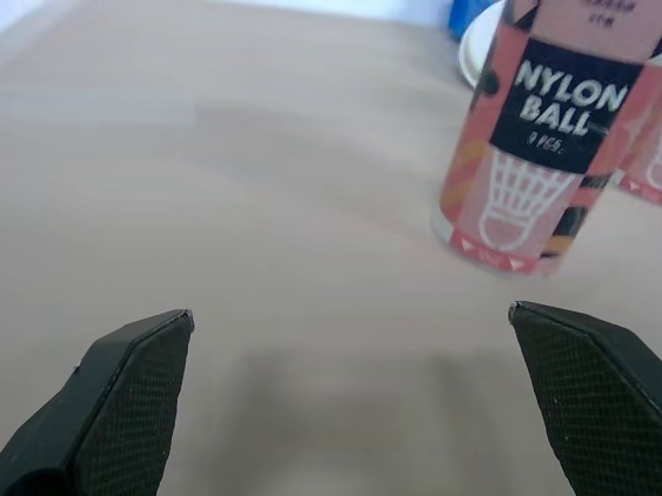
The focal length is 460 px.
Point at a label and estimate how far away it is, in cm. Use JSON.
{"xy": [566, 99], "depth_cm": 15.7}
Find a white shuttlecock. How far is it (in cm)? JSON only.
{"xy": [525, 188], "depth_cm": 17.9}
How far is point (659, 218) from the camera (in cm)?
26.9
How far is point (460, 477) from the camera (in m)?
0.114
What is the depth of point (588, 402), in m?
0.074
